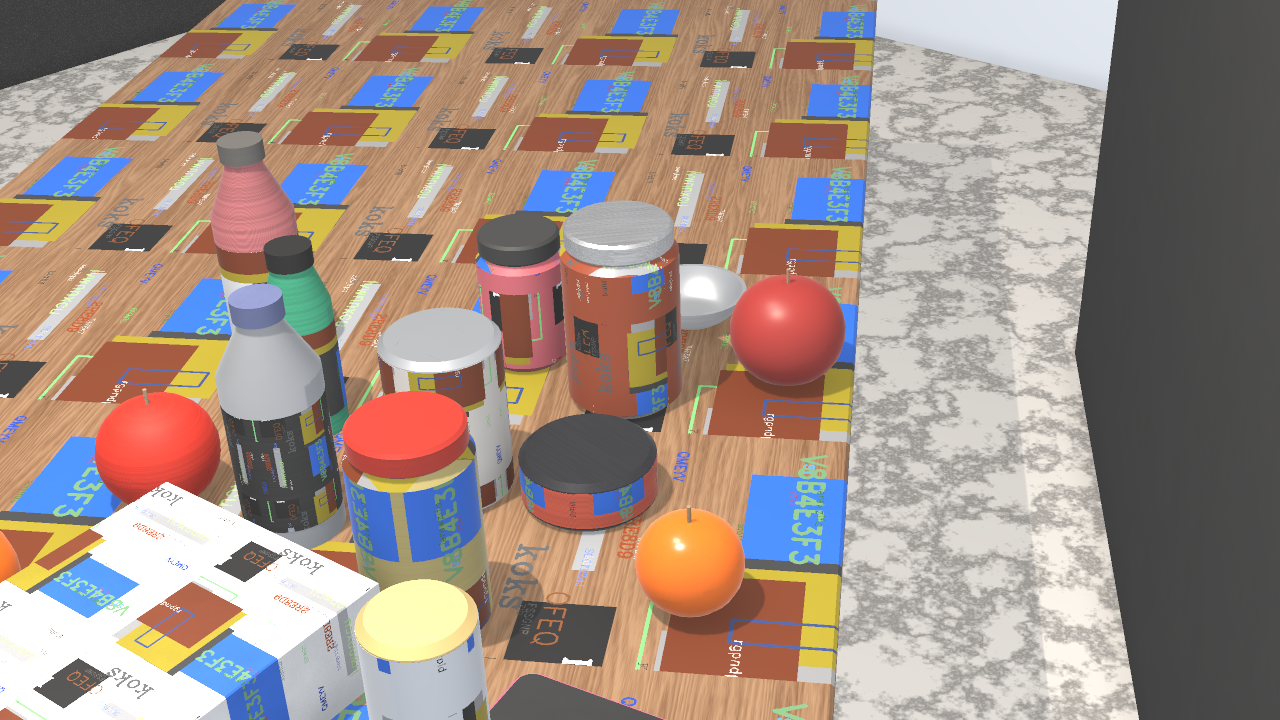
Farther one, the surface at <377, 107> or the can @ <588, 472>?
Answer:
surface at <377, 107>
Farther one, the surface at <209, 180> or the surface at <517, 336>?
Answer:
surface at <209, 180>
Farther one, the surface at <189, 423> or the surface at <23, 216>?
Answer:
surface at <23, 216>
Could you estimate how far the surface at <233, 196> is from the camera, in millimeters? No need to be exact. Just the number.
Answer:
1036
At what distance from the camera does the jar @ <523, 288> appear, in millimeters? No need to be exact. Just the number.
Answer:
1061
Can you tell how far the surface at <658, 355> is from the camera, in millimeters? No need to be exact. Just the number.
Answer:
1021
